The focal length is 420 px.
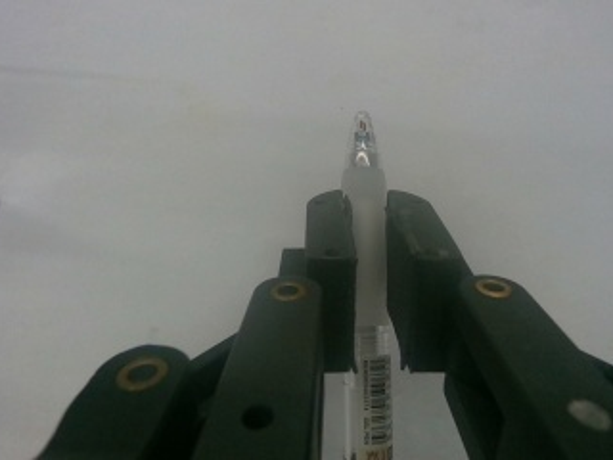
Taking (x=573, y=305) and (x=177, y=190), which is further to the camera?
(x=177, y=190)

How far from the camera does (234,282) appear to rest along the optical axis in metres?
0.151

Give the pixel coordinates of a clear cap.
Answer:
(364,163)

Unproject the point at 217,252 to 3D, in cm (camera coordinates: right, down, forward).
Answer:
(-3.3, 0.8, 15.7)

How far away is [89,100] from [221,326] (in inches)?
5.08

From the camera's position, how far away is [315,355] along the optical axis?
2.38 inches

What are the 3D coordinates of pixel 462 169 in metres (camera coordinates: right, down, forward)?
(0.065, -0.025, 0.169)

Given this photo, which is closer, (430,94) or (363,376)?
(363,376)

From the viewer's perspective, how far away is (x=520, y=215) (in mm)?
157

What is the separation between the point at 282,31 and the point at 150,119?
0.269 feet

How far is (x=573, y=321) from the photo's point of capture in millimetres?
137

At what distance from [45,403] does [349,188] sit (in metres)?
0.116

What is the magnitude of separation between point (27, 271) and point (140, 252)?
41 millimetres

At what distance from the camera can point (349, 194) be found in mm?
106

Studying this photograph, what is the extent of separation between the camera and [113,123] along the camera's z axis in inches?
7.50

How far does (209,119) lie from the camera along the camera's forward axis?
0.619 ft

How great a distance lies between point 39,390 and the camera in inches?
5.40
